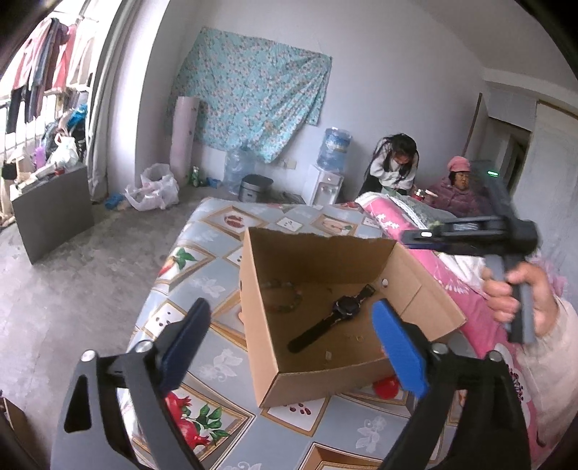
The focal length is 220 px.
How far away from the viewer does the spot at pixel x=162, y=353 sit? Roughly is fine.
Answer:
It's 6cm away.
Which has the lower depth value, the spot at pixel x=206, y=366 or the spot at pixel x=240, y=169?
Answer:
Going with the spot at pixel x=206, y=366.
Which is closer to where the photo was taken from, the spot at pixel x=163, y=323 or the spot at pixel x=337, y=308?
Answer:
The spot at pixel x=163, y=323 is in front.
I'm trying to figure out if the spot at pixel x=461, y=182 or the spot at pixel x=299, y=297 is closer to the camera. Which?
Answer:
Looks like the spot at pixel x=299, y=297.
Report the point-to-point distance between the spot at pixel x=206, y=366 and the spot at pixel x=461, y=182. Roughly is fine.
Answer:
That's roughly 185cm.
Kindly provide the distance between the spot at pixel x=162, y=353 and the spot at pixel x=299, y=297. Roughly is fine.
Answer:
Looks like 31cm.
